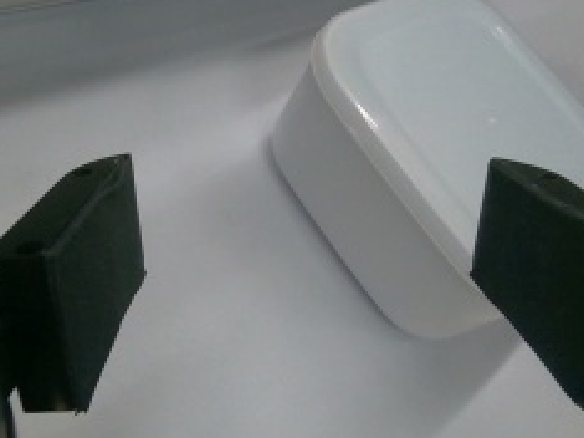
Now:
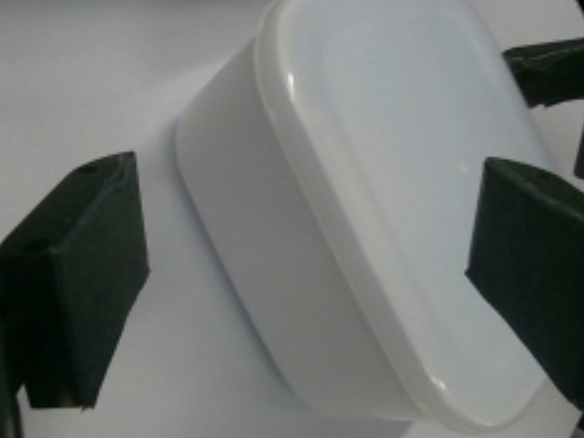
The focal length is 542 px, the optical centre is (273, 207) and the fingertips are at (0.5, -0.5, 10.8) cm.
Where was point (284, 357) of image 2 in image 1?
[382, 297]
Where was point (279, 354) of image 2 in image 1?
[378, 296]
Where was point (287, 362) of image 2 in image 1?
[385, 300]
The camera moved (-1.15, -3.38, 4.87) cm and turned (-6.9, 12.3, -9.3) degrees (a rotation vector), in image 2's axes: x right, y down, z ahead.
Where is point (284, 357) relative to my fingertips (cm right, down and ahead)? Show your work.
Same point in image 1: (382, 297)
Lens distortion: small
With the camera's turn undone = (382, 297) rotated by (6.9, -12.3, 9.3) degrees = (254, 237)
Parallax in y = 237 - 357 = -120 px
Pixels from centre = 237 - 207 = 30 px
Depth = (focal length × move down - pixels from centre × move ahead) / parallax = (542 × (-3.38) - 30 × 4.87) / (-120) = (-1831.96 - 146.1) / (-120) = -1978.06 / (-120) = 16.5 cm
Right of the camera = (x - centre x) × depth / focal length = (284 - 273) × 16.5 / 542 = 0.3 cm
Down from the camera = (y - centre y) × depth / focal length = (357 - 207) × 16.5 / 542 = 4.6 cm
Offset = (right, down, depth) - fingertips = (0.3, 4.6, 16.5) - (0.5, -0.5, 10.8) = (-0.2, 5.1, 5.7) cm
Between the fingers? no
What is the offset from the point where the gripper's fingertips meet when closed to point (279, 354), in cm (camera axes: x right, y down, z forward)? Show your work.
Same point in image 1: (378, 296)
Lens distortion: small
With the camera's turn undone = (378, 296) rotated by (6.9, -12.3, 9.3) degrees = (250, 235)
Parallax in y = 235 - 354 = -119 px
Pixels from centre = 235 - 207 = 28 px
Depth = (focal length × move down - pixels from centre × move ahead) / parallax = (542 × (-3.38) - 28 × 4.87) / (-119) = (-1831.96 - 136.36) / (-119) = -1968.32 / (-119) = 16.5 cm
Right of the camera = (x - centre x) × depth / focal length = (279 - 273) × 16.5 / 542 = 0.2 cm
Down from the camera = (y - centre y) × depth / focal length = (354 - 207) × 16.5 / 542 = 4.5 cm
Offset = (right, down, depth) - fingertips = (0.2, 4.5, 16.5) - (0.5, -0.5, 10.8) = (-0.3, 5.0, 5.7) cm
Between the fingers? no
